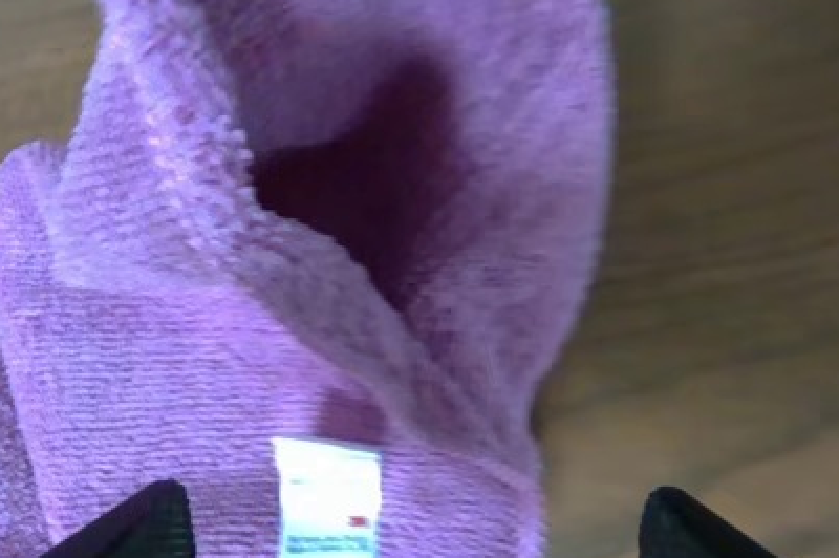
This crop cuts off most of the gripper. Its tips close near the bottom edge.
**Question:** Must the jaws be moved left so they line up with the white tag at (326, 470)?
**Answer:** Yes.

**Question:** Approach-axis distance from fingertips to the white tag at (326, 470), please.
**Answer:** The forward distance from the fingertips along the approach axis to the white tag at (326, 470) is 43 millimeters.

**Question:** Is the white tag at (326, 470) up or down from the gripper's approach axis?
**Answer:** To aim directly at the white tag at (326, 470), the end effector must shift, in its own frame, down.

